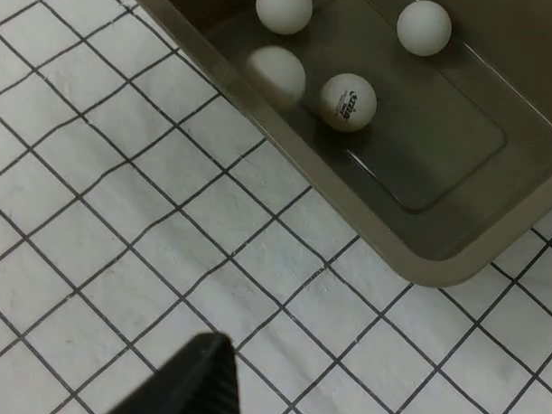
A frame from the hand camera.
Q: Along the viewing direction, how far away is point (418, 341)?
(1) 72.6 cm (2) 50.7 cm
A: 2
Q: distance camera point (275, 125)
(1) 27.1 cm (2) 47.2 cm (3) 15.6 cm
A: 2
Q: What is the depth value of point (503, 150)?
(1) 88.6 cm (2) 56.5 cm
A: 2
Q: Is point (60, 213) in excess of 130 cm from the lens?
(1) No (2) Yes
A: 1
Q: distance camera point (226, 301)
(1) 51.8 cm (2) 10.9 cm (3) 113.0 cm (4) 23.8 cm
A: 1
